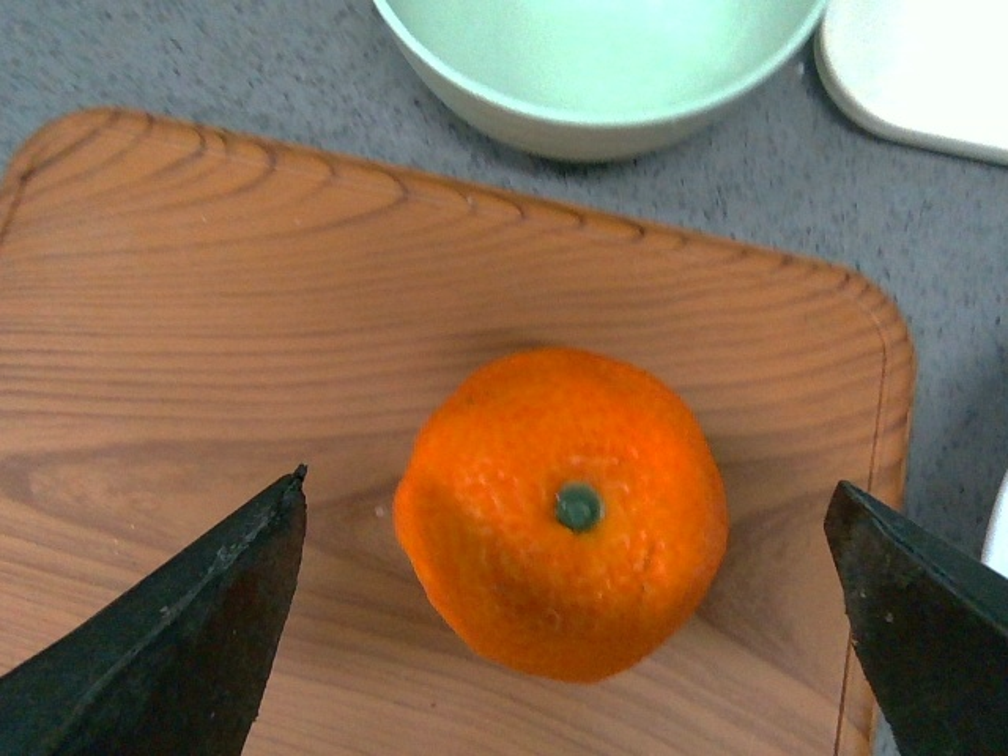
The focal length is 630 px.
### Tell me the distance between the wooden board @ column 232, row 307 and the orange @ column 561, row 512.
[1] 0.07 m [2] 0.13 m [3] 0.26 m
2

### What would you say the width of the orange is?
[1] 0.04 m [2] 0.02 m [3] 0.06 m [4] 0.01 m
3

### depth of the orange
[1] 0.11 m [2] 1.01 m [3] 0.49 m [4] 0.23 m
1

